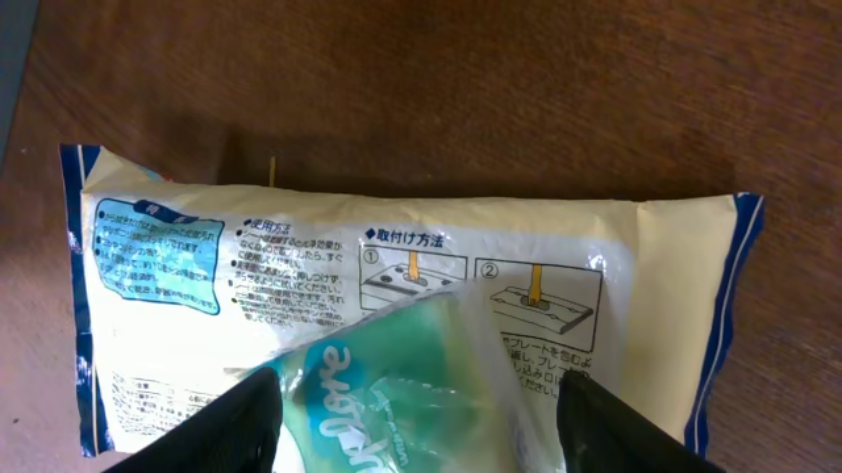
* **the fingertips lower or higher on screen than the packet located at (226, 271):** Lower.
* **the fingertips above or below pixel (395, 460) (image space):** Above.
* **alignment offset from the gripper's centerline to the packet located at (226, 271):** Left: 0.059 meters; up: 0.006 meters.
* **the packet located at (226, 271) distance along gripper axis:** 0.044 meters.
